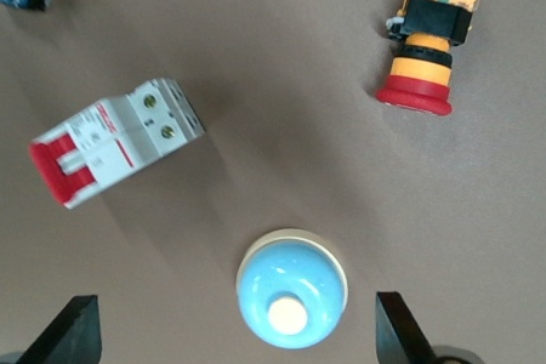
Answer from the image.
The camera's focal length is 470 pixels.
Relative to my fingers, the white breaker at (121, 134) is on my left.
To line up on the white breaker at (121, 134), the camera view shows the gripper should go up.
The forward offset of the white breaker at (121, 134) from the gripper's fingertips along the gripper's axis is six centimetres.
